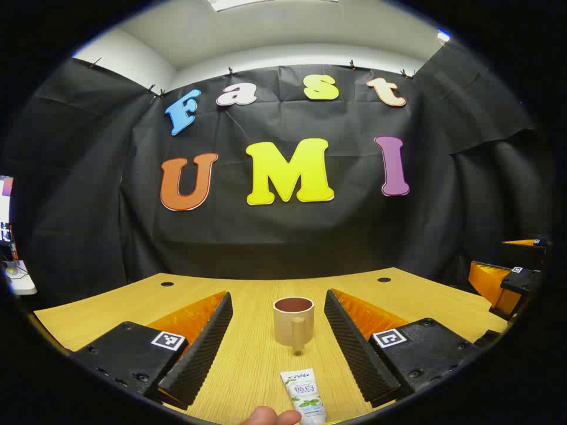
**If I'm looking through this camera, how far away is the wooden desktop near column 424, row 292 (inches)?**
Roughly 15.6 in.

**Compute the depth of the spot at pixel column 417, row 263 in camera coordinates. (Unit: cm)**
It's 64.5 cm away.

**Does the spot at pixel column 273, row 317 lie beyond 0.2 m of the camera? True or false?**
true

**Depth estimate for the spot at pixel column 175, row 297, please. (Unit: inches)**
It's roughly 17.5 in from the lens.

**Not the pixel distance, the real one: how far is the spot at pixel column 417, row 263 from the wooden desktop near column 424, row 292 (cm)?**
The distance is about 30.0 cm.

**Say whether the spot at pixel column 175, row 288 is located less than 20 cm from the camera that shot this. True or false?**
false

